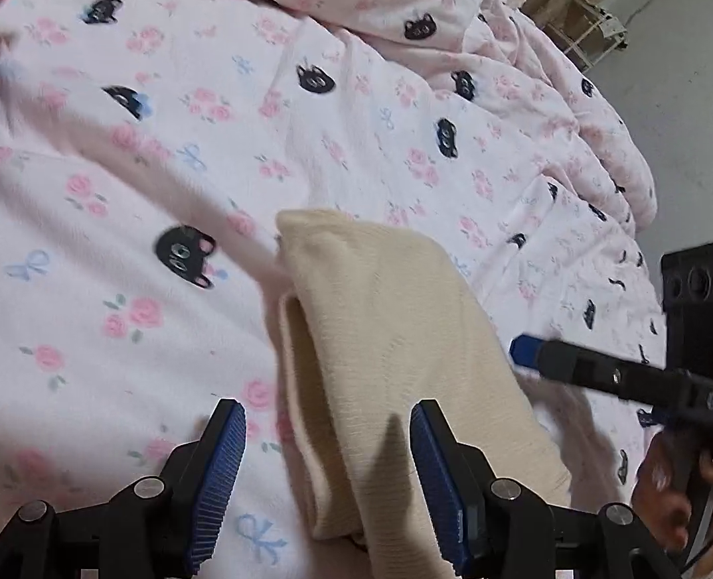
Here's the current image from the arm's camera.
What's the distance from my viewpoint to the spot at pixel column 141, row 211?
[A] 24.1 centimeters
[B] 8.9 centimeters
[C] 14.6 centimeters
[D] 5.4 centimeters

C

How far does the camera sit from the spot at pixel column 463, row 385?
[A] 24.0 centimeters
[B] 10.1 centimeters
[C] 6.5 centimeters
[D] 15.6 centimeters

D

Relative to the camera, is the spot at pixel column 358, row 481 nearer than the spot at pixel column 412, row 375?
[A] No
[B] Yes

B

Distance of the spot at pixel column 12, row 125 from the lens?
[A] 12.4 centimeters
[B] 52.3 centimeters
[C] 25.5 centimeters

A

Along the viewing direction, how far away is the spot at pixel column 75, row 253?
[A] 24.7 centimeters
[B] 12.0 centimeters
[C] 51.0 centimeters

B

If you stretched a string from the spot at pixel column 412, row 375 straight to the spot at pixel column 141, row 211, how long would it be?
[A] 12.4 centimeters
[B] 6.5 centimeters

A

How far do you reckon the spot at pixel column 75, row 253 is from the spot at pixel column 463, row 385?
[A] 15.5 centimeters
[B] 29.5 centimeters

A

